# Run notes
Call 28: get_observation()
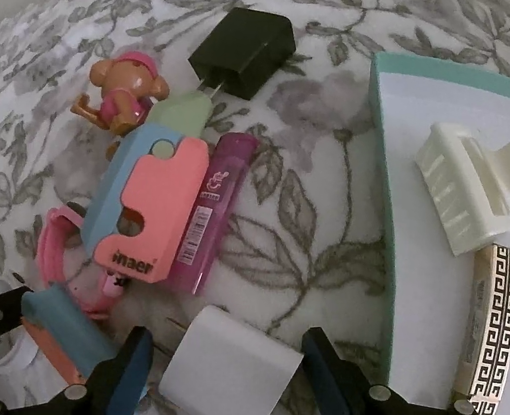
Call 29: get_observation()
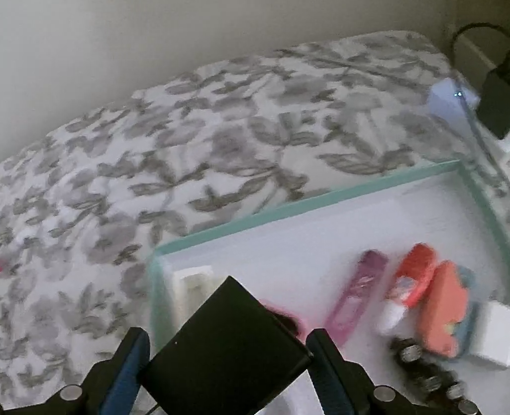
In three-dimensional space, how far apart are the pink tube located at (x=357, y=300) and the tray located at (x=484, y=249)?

I get 0.127 m.

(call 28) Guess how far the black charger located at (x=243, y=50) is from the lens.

Maybe 0.146 m.

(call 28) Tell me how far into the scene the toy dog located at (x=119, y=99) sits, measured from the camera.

I'd say 0.136 m.

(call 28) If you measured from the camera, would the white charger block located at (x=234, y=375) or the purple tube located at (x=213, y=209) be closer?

Going with the white charger block.

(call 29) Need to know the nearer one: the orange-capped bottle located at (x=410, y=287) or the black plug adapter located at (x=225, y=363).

Should be the black plug adapter.

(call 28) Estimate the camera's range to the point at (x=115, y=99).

0.136 m from the camera.

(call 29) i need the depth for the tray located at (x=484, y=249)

Its depth is about 0.205 m.

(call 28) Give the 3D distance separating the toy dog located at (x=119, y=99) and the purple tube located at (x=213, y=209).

I get 0.074 m.

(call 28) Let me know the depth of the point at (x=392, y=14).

It's 0.177 m away.

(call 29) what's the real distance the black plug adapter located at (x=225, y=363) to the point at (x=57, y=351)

0.261 m or so.

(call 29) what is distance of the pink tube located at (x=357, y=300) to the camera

Somewhere near 0.202 m.

